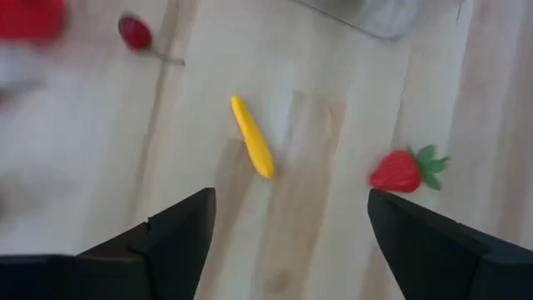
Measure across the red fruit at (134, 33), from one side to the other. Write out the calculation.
True size ~ 1.8 cm
Edge pixels: (126, 42), (144, 24)
Apparent size = sqrt((144 - 126)**2 + (42 - 24)**2) = 25 px
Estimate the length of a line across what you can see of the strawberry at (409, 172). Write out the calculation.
True size ~ 3.1 cm
Edge pixels: (408, 150), (410, 192)
Apparent size = sqrt((410 - 408)**2 + (192 - 150)**2) = 42 px
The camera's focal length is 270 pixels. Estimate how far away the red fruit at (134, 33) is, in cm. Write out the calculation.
Depth = focal length * true size / apparent size = 270 * 1.8 / 25 = 19.4 cm
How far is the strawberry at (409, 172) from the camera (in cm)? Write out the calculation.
Depth = focal length * true size / apparent size = 270 * 3.1 / 42 = 19.9 cm
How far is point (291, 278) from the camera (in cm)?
20.9
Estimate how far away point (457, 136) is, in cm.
22.3
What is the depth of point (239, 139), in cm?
20.9
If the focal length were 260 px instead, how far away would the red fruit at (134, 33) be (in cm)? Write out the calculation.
Depth = focal length * true size / apparent size = 260 * 1.8 / 25 = 18.7 cm
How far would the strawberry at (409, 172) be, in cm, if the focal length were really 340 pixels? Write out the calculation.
Depth = focal length * true size / apparent size = 340 * 3.1 / 42 = 25.1 cm
